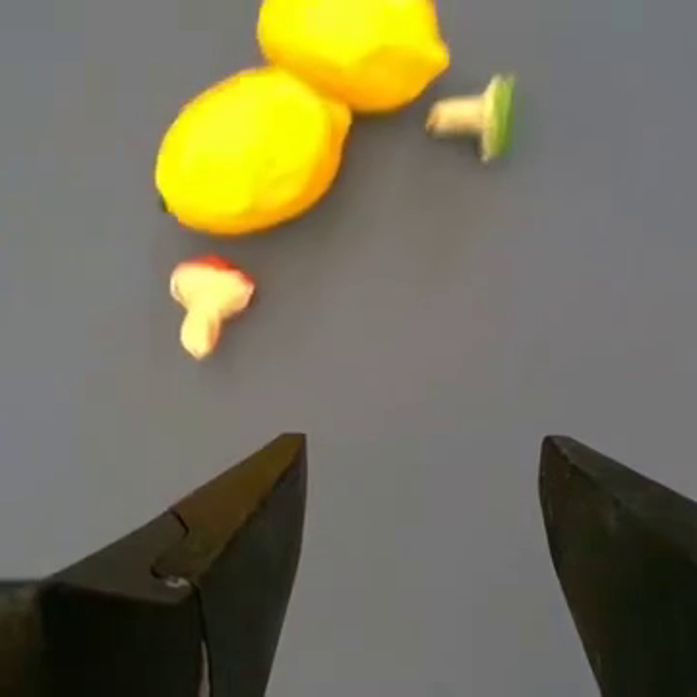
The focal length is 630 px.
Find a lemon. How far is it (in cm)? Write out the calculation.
Pixel: (250, 153)
Endpoints: (206, 230), (295, 78)
Size in the image = √((295 - 206)² + (230 - 78)²) = 176 px
Physical size ≈ 6.0 cm
Depth = focal length × physical size / size in the image = 630 × 6.0 / 176 = 21.5 cm
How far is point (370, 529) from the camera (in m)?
0.23
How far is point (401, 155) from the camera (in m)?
0.25
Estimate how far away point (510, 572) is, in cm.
23.1
